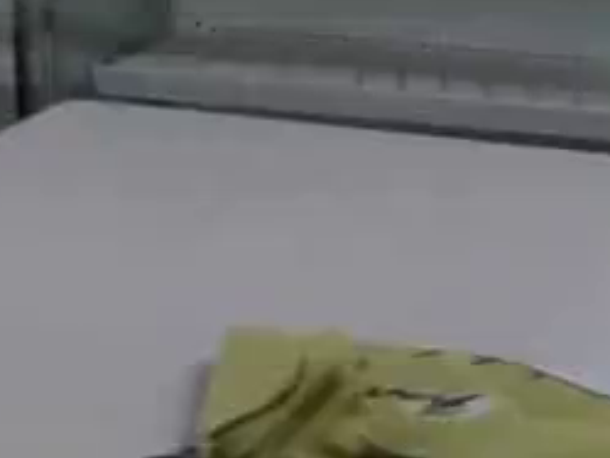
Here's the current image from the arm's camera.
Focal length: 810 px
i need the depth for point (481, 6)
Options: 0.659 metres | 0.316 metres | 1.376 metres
1.376 metres
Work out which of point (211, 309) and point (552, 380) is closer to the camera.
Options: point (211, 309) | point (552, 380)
point (552, 380)
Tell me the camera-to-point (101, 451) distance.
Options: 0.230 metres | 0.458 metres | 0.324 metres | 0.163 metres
0.230 metres
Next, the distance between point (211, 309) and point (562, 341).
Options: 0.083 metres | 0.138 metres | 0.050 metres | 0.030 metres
0.138 metres
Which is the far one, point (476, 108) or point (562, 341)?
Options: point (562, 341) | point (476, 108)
point (476, 108)
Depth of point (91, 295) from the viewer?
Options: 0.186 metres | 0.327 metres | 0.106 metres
0.327 metres
